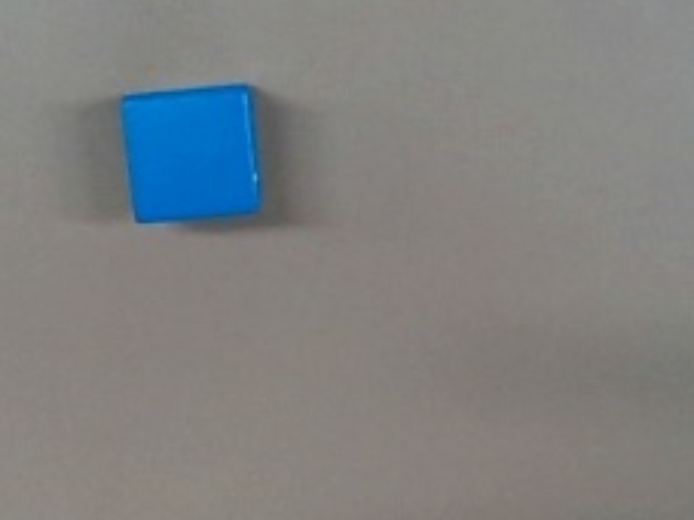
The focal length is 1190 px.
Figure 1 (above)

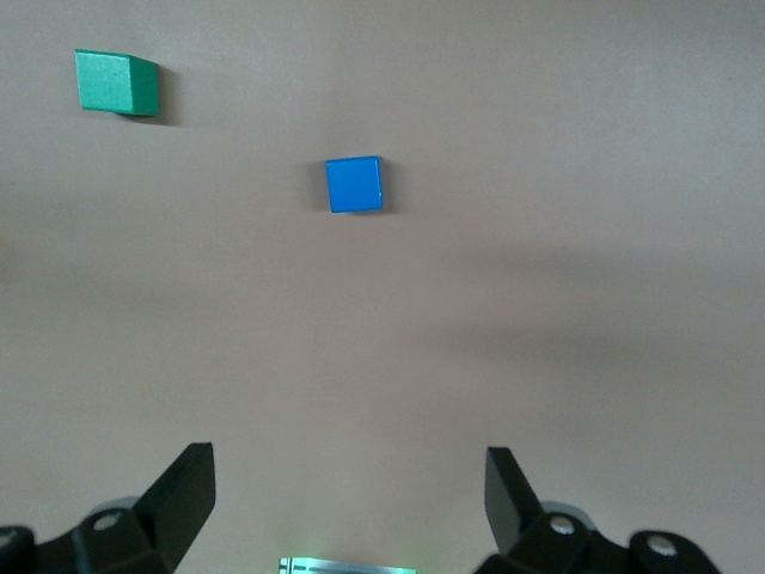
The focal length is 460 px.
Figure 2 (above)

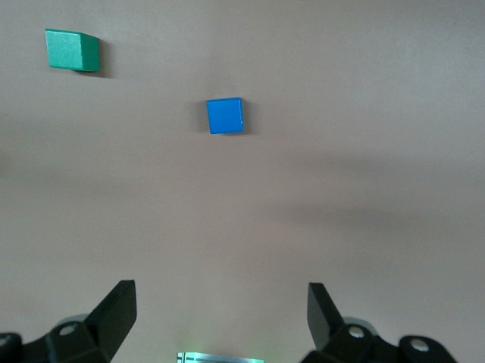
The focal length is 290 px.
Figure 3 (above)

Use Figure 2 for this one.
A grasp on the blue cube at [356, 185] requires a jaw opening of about 52 mm.
